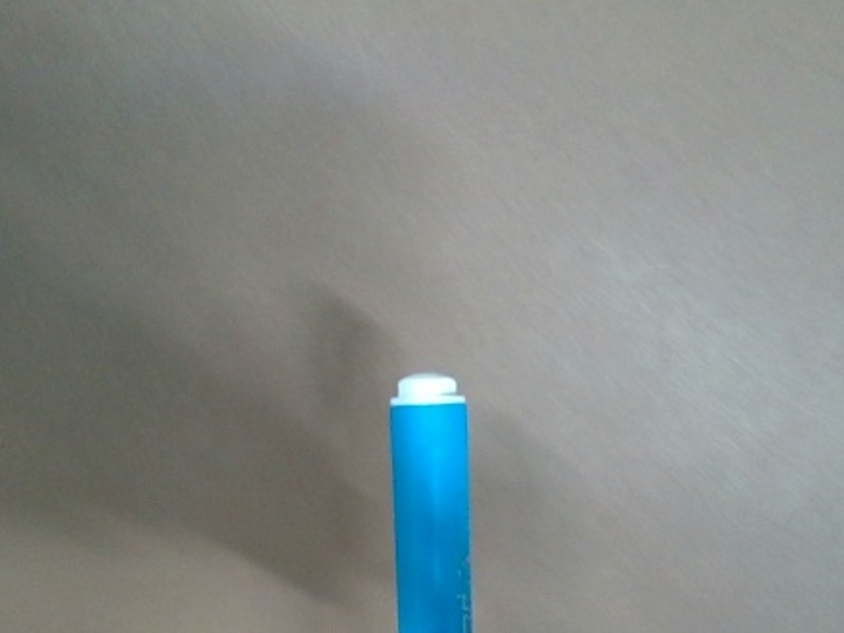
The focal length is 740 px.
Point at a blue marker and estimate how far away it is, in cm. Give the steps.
Position in the image: (427, 410)
Edge pixels: (398, 627), (468, 625)
Size in pixels = √((468 - 398)² + (627 - 625)²) = 70 px
Real size ≈ 1.4 cm
Depth = focal length · real size / size in pixels = 740 · 1.4 / 70 = 14.8 cm
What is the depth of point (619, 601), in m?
0.214
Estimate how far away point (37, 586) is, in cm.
19.6
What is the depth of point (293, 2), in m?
0.168
